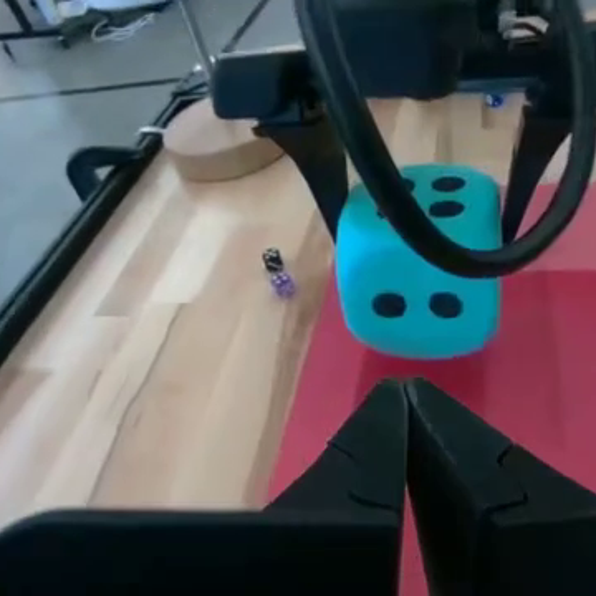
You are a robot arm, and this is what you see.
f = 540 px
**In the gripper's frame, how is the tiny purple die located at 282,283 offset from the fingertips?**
Left by 0.066 meters, down by 0.070 meters, forward by 0.289 meters

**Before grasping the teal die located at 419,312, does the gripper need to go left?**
No

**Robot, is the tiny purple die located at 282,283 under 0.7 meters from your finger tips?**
Yes

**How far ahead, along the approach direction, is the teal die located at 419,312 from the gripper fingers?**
~0.148 meters

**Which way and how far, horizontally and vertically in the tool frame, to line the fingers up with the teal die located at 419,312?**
Right by 0.021 meters, down by 0.039 meters

